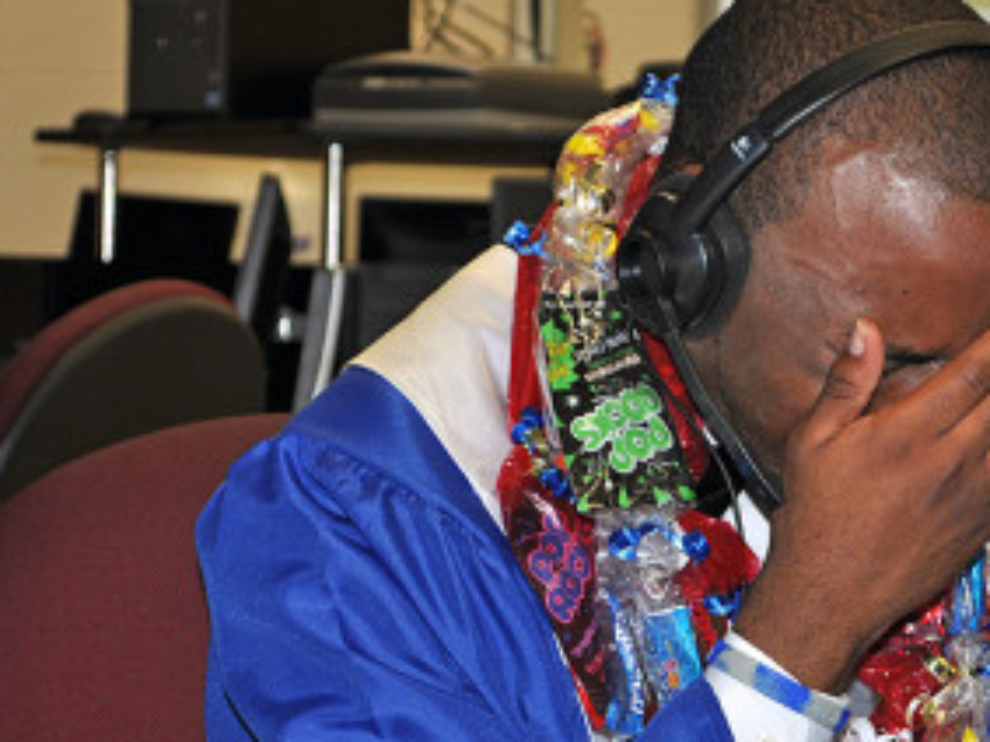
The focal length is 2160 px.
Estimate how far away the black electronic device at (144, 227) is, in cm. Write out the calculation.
Opposite edges: (71, 226), (235, 241)
Actual span: about 24.1 cm
Span in the image = sqrt((235 - 71)^2 + (241 - 226)^2) = 165 px
Depth = focal length * actual span / span in the image = 2160 * 24.1 / 165 = 315.5 cm
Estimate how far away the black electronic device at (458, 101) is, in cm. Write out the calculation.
Opposite edges: (312, 93), (608, 101)
Actual span: about 35.4 cm
Span in the image = sqrt((608 - 312)^2 + (101 - 93)^2) = 296 px
Depth = focal length * actual span / span in the image = 2160 * 35.4 / 296 = 258.3 cm
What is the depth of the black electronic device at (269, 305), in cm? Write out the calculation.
Opposite edges: (263, 174), (278, 409)
Actual span: about 29.1 cm
Span in the image = sqrt((278 - 263)^2 + (409 - 174)^2) = 235 px
Depth = focal length * actual span / span in the image = 2160 * 29.1 / 235 = 267.5 cm
